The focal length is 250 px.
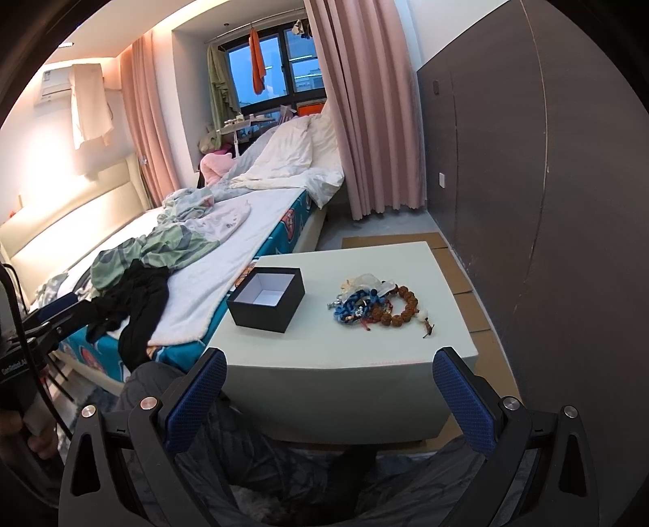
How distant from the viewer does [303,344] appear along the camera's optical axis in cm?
38.6

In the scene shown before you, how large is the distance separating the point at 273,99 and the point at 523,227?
2900 mm

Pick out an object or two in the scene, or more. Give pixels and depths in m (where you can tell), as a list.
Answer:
- pale green low table (344, 344): 0.375 m
- brown bead bracelet (399, 308)
- open black box (266, 299)

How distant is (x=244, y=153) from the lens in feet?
6.008

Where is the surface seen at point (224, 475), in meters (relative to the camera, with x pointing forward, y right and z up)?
(0.300, -0.176, -0.334)

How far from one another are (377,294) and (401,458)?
19.35 inches

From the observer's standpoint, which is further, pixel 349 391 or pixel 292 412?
pixel 292 412

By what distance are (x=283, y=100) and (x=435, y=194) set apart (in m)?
2.088

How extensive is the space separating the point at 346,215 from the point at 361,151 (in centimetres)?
58.9

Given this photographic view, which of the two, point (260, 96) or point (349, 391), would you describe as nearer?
point (349, 391)

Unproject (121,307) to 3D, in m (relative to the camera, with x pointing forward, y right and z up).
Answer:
(0.508, -0.562, -0.079)

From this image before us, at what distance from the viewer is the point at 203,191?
50.45 inches

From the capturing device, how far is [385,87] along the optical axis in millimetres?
1352

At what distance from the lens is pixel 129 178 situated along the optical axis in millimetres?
1852

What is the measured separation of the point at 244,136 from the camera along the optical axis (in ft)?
7.445

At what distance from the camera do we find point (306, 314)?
45.1 cm

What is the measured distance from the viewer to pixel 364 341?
372mm

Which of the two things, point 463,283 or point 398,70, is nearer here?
point 463,283
